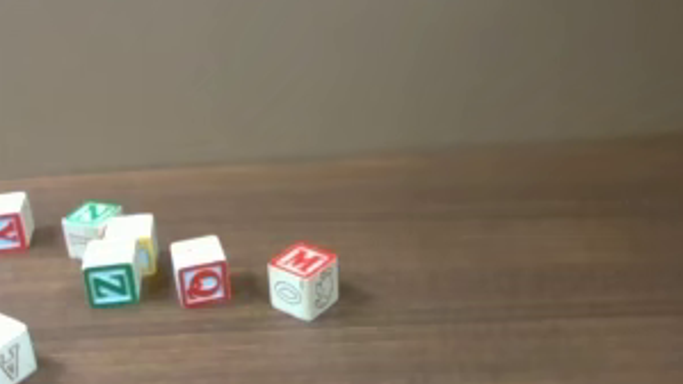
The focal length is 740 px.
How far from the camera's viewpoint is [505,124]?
2.089 ft

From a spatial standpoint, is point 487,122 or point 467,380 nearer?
point 467,380

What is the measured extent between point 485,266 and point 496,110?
0.202 meters

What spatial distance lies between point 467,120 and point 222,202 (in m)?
0.220

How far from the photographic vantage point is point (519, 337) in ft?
1.333

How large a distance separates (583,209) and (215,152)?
29.8 cm

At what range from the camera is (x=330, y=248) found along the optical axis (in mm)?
497

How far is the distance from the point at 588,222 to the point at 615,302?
0.093 m

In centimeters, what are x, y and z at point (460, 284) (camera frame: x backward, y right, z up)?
(-45.3, 7.1, -5.6)

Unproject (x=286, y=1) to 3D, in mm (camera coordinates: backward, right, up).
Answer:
(-574, -43, 149)

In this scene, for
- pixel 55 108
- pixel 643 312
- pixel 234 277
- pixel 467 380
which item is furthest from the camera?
pixel 55 108

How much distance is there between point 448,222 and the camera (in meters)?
0.520

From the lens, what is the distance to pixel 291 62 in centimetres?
59.7

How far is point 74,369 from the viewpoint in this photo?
0.394 m

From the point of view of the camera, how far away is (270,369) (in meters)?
0.389

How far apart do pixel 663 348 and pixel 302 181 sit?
293mm

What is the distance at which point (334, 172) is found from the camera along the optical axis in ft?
1.967

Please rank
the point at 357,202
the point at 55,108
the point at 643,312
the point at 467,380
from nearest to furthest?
the point at 467,380, the point at 643,312, the point at 357,202, the point at 55,108

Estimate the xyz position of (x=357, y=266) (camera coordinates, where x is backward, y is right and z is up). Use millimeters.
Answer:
(-475, 10, -47)

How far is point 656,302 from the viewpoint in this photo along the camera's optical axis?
1.411ft

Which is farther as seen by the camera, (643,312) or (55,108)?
(55,108)

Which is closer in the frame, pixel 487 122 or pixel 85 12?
pixel 85 12

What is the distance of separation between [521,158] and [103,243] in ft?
1.106
